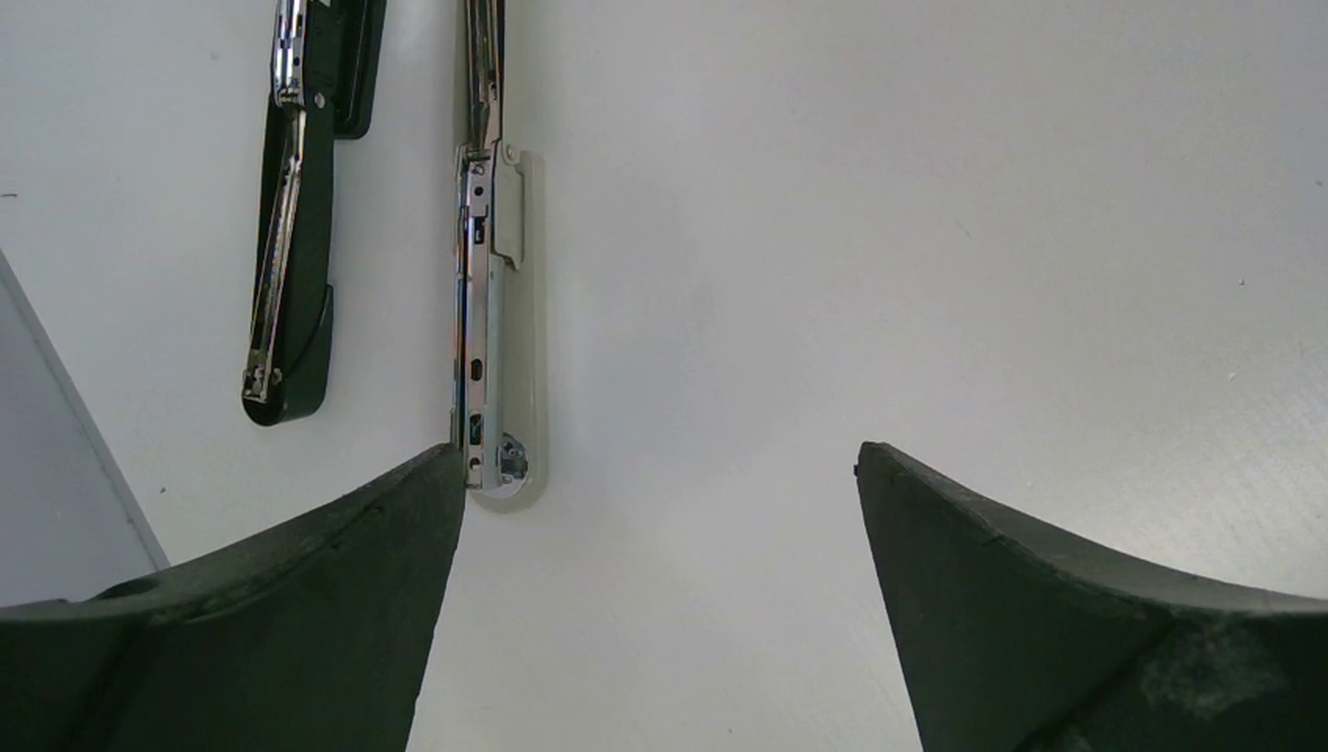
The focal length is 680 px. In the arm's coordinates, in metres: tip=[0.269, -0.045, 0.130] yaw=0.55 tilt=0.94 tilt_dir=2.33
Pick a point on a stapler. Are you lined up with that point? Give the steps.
Stapler: at (494, 312)
Spot straight below the gripper: (751, 433)
Offset right in the picture ≈ -0.098 m
Offset up in the picture ≈ 0.048 m
Picture right, in the arm's axes = (cos(yaw), sin(yaw)) = (cos(0.55), sin(0.55)) = (0.853, 0.523)
Picture up, in the arm's axes = (-sin(yaw), cos(yaw)) = (-0.523, 0.853)
Move = offset right × picture right + offset up × picture up = -0.098 × (0.853, 0.523) + 0.048 × (-0.523, 0.853) = (-0.109, -0.010) m
New position = tip + move = (0.269, -0.045) + (-0.109, -0.010) = (0.160, -0.055) m
Length of the move = √((-0.109)² + (-0.010)²) = 0.109 m
Lined up (within 0.02 m)? 0.109 ≥ 0.02, so no
